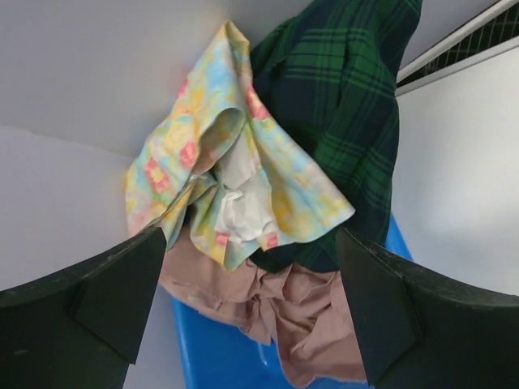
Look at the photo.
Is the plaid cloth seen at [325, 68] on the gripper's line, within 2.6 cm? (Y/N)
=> N.
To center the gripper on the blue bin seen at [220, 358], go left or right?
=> Left.
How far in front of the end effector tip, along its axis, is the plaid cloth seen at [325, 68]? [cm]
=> 15.3 cm.
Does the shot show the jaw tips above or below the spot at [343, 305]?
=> Above.
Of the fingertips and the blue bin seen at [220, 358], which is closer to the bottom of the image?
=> The blue bin seen at [220, 358].
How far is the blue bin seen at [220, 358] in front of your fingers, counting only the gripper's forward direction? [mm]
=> 20 mm.
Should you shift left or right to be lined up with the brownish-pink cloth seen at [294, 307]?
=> Right.
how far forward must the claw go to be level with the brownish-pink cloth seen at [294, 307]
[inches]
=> 2.4 in.
